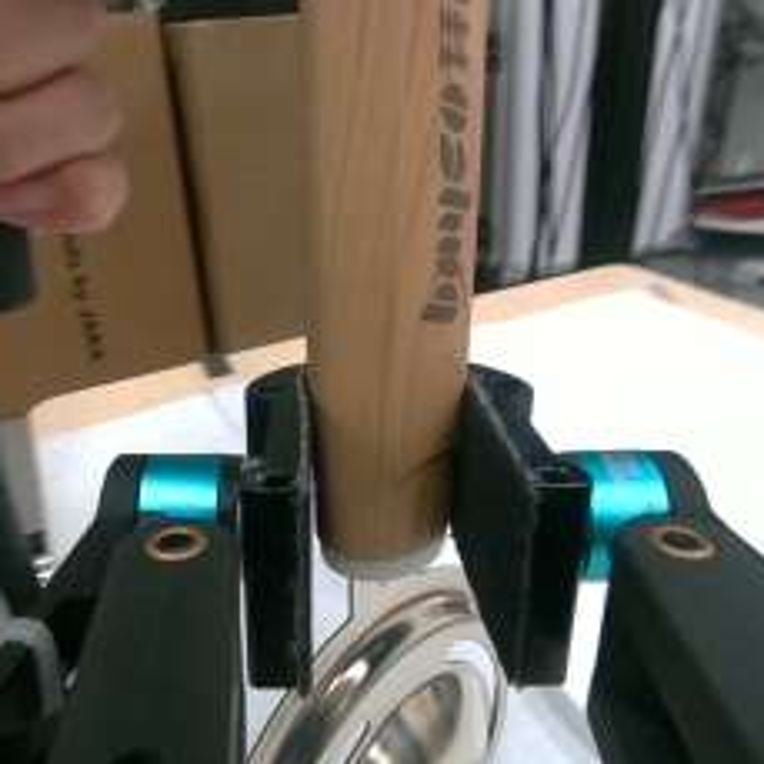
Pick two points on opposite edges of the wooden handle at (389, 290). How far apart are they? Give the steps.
True size ≈ 2.1 cm
Endpoints: (315, 290), (468, 290)
Apparent size = 468 - 315 = 153 px
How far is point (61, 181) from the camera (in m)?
0.158
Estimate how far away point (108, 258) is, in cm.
182.2
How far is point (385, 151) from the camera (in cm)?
8.9
